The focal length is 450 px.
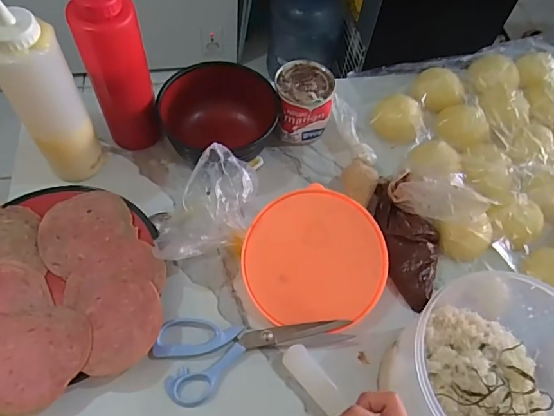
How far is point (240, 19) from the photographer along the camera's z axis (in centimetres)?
168.4

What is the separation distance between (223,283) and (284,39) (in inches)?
54.48

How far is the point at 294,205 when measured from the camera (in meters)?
0.480

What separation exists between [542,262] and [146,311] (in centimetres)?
42.4

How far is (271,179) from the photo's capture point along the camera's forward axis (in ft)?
1.876

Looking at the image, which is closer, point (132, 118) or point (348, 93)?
point (132, 118)

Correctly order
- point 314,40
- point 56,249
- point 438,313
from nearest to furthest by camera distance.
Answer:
point 438,313
point 56,249
point 314,40

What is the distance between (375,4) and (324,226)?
1.214 metres

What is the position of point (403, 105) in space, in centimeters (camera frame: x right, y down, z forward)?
(16.6, -13.5, 59.3)

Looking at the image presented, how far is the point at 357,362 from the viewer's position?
462 mm

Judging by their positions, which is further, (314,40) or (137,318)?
(314,40)

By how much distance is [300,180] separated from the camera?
0.573 metres

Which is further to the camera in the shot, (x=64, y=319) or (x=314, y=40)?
(x=314, y=40)

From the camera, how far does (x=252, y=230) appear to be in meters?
0.478

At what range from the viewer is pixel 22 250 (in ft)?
1.596

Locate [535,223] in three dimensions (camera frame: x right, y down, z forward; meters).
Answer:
(0.297, 0.017, 0.519)

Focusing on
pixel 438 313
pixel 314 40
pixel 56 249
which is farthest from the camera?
pixel 314 40

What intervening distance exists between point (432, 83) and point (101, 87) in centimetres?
43.2

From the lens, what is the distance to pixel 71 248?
1.633ft

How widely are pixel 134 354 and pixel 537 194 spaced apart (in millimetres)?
475

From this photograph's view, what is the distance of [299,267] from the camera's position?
475mm

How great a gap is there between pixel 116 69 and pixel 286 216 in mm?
237

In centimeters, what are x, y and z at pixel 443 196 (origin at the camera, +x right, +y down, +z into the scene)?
(17.6, -1.3, 47.8)
